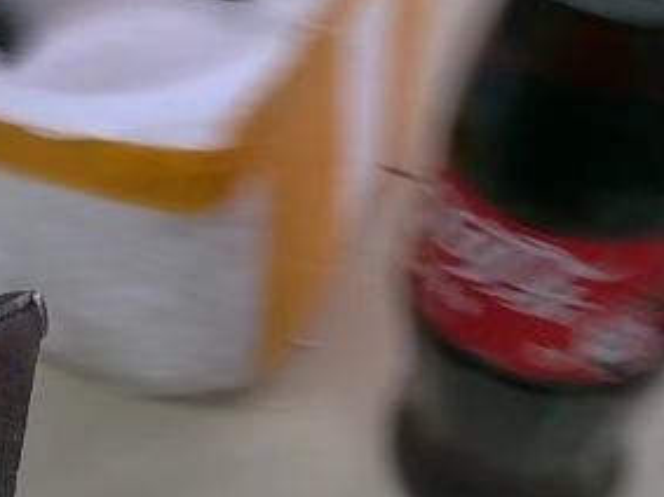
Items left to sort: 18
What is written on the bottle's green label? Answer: The label is red, not green.
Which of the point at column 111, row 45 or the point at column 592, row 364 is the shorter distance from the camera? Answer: point at column 592, row 364
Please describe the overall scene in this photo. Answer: The photo is a blurry close view of a pale surface. A bottle of dark liquid with a red label stands on the right, and a white box-like object with yellow-orange bands is on the left. Part of a dark object, possibly a gripper finger, is visible at the lower left edge.
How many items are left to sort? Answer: There are 18 items left to sort.
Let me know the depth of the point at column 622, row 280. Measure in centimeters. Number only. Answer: 16.0
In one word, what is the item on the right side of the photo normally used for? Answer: Drinking
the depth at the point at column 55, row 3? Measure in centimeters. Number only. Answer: 23.9
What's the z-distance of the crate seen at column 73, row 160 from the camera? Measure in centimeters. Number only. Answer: 17.0
